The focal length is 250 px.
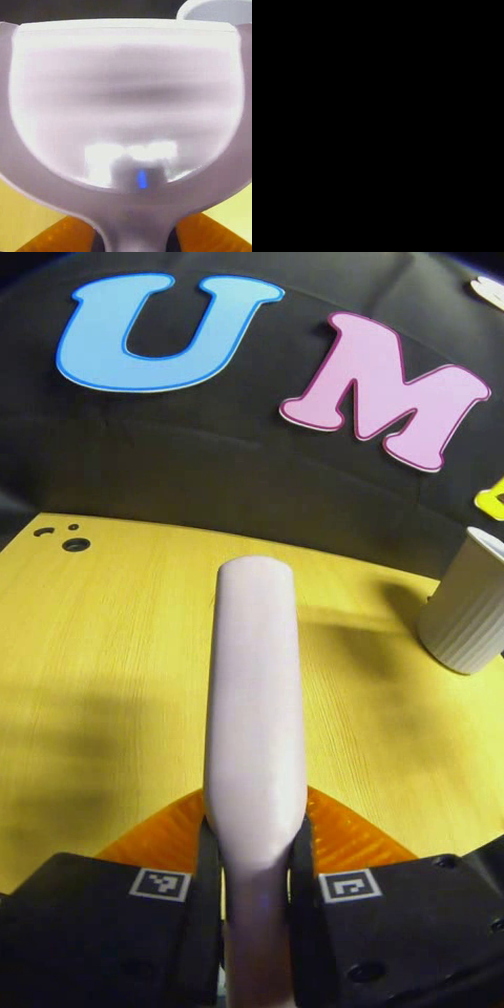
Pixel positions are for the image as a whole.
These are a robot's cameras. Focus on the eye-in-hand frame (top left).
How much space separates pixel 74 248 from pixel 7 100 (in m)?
0.113

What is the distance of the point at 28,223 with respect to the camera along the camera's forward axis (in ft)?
1.349

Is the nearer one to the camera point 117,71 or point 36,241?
point 36,241

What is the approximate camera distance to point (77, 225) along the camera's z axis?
0.111 metres

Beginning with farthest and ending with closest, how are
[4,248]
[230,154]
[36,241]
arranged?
1. [4,248]
2. [230,154]
3. [36,241]

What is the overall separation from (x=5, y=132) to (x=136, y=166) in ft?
0.278

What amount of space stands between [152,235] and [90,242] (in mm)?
28

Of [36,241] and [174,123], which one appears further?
[174,123]

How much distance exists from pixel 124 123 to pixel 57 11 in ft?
1.583

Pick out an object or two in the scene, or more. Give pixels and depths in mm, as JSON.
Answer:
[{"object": "pale dustpan", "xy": [126, 104], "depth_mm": 151}]

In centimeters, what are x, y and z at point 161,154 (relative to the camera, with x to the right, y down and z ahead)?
(2.2, 2.0, 14.7)

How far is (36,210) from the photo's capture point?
1.420ft

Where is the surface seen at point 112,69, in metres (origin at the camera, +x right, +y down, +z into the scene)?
(-0.009, -0.041, 0.150)

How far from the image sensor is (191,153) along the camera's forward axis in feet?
0.476

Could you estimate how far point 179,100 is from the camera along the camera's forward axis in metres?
0.148

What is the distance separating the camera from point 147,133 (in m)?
0.150

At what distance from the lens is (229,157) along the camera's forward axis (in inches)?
5.33

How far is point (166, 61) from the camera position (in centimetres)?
14.7
